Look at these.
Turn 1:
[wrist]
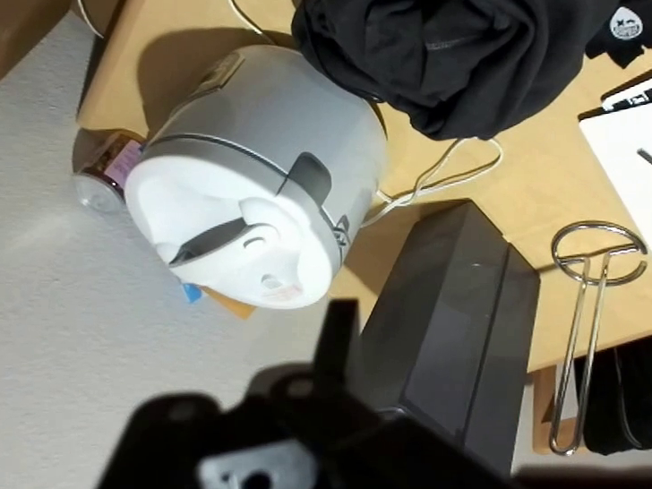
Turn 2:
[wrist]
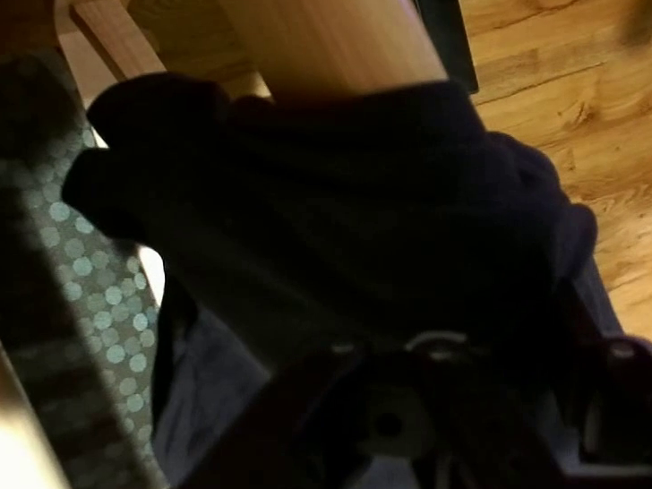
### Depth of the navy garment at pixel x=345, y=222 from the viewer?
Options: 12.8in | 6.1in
6.1in

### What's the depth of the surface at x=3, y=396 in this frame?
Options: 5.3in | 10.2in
10.2in

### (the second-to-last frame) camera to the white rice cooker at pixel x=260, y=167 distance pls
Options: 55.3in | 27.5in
27.5in

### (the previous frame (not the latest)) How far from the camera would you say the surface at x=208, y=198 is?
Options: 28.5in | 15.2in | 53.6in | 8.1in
28.5in

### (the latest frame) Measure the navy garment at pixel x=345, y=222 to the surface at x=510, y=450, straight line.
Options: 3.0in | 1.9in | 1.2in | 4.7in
3.0in

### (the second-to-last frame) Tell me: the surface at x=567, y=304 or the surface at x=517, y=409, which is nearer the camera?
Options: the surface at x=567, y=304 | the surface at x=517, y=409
the surface at x=517, y=409

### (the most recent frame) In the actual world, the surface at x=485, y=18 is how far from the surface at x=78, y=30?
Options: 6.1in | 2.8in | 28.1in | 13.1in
28.1in

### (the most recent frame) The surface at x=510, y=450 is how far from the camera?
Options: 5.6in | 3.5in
3.5in

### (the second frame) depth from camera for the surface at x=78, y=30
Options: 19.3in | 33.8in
19.3in

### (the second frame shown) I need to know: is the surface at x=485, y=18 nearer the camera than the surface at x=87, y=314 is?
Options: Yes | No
No

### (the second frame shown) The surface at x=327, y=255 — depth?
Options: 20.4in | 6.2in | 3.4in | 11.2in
6.2in

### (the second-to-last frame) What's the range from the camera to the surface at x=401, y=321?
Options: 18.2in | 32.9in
32.9in

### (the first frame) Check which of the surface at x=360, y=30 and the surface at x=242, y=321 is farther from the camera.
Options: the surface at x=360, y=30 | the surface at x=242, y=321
the surface at x=242, y=321

